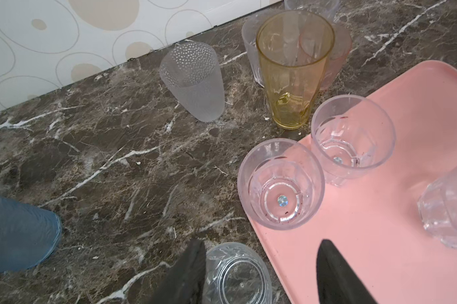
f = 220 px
If a laser pointer's dot moved from the frosted whitish dimpled tumbler @ x=190, y=69 to the tall amber-yellow translucent tumbler @ x=290, y=84 on a screen displaying this picture, would it travel left or right? -> right
Should a rope on the salmon-pink rectangular tray @ x=431, y=284 be pulled rightwards to centre it in the frame? -> no
Which of the frosted whitish dimpled tumbler @ x=190, y=69 or the tall amber-yellow translucent tumbler @ x=290, y=84 does not have the other one to its left, from the camera's view? -> the frosted whitish dimpled tumbler
If a spotlight crossed the photo starting at the right edge, would it light the salmon-pink rectangular tray @ x=431, y=284 before or after lighting the centre? -> before
